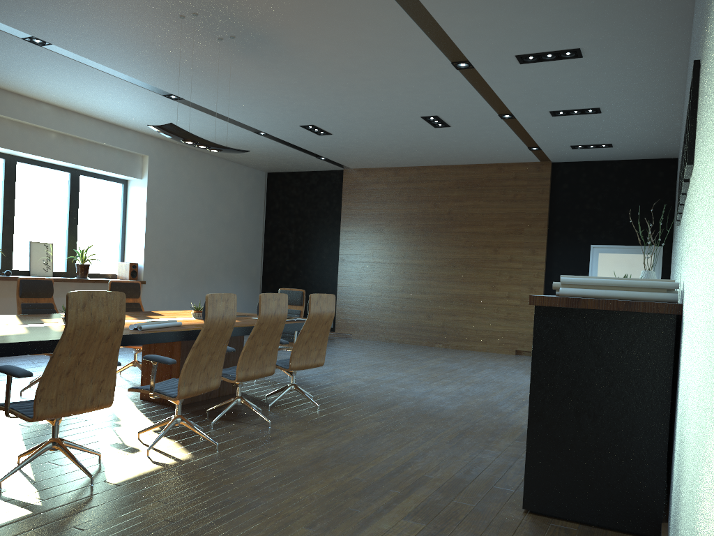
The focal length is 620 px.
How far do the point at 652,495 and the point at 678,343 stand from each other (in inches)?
33.0

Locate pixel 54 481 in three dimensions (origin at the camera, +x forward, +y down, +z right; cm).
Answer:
(359, 108, -176)

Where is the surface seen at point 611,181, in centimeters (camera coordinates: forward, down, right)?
(1127, -209, 465)

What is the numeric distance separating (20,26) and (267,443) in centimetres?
515

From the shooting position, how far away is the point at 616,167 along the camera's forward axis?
1124cm

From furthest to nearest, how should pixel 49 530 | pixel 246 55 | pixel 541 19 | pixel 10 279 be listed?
pixel 10 279
pixel 246 55
pixel 541 19
pixel 49 530

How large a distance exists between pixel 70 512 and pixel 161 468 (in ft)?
2.66

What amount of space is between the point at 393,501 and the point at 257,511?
789 millimetres

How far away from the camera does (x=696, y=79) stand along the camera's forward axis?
286cm

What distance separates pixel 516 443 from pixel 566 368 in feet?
6.13

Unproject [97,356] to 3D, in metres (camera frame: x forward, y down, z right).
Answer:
(3.67, 0.35, -1.54)

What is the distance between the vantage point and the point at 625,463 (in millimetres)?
3262

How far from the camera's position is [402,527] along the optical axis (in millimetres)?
3190

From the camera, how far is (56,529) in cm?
295

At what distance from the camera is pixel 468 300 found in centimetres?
1235

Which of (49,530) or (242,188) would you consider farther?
(242,188)

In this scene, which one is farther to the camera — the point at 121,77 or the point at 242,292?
the point at 242,292

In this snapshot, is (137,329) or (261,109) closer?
(137,329)

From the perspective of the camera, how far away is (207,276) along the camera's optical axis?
42.6 feet

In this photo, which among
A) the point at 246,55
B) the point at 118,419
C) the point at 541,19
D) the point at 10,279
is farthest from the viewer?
the point at 10,279

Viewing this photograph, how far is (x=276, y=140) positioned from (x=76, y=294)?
8235 mm

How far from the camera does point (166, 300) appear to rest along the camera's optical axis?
1194cm

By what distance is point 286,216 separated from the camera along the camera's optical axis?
1438 cm
